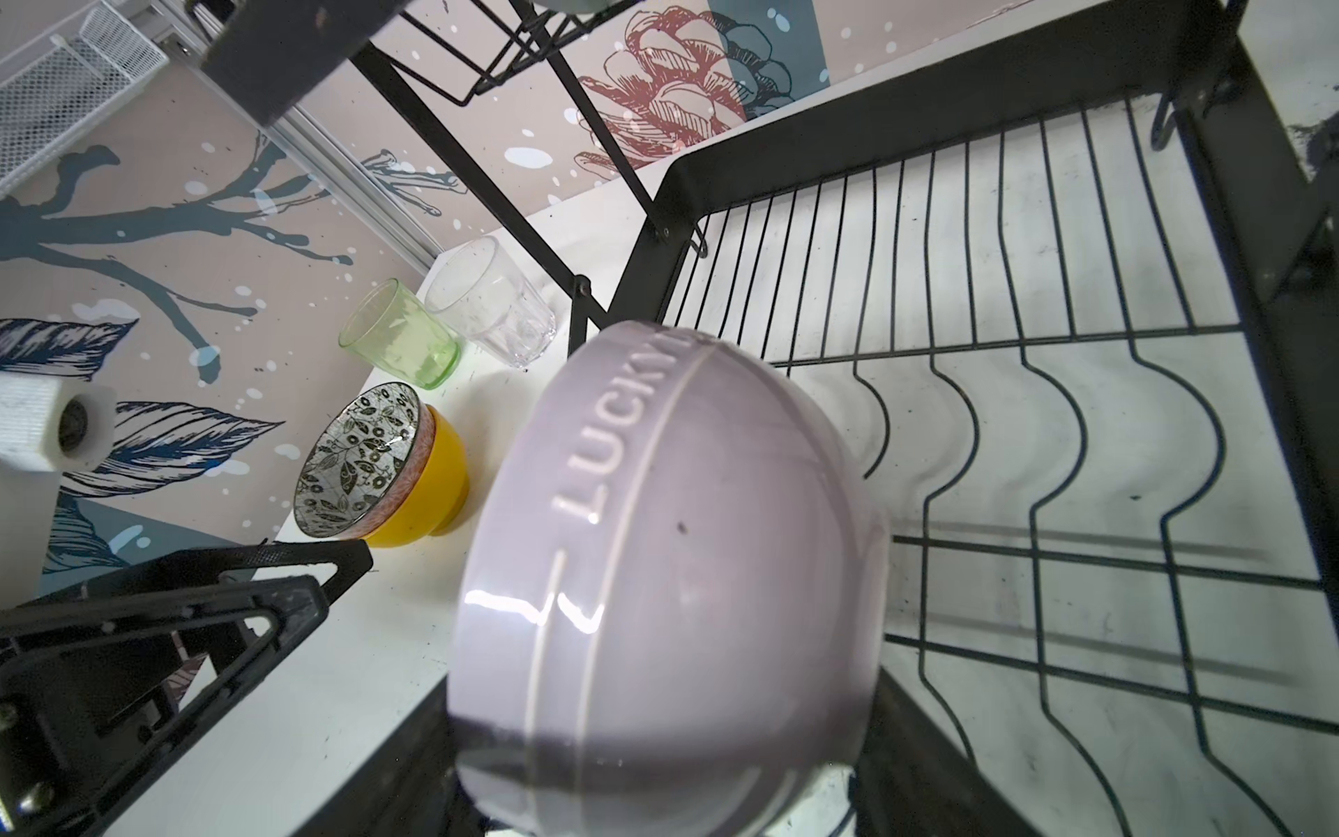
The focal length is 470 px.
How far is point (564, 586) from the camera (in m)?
0.070
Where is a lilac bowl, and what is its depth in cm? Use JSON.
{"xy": [671, 623], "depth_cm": 6.9}
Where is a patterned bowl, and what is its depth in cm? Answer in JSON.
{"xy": [415, 478], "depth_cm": 33.3}
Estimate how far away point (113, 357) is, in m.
0.487
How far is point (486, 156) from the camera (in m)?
0.623
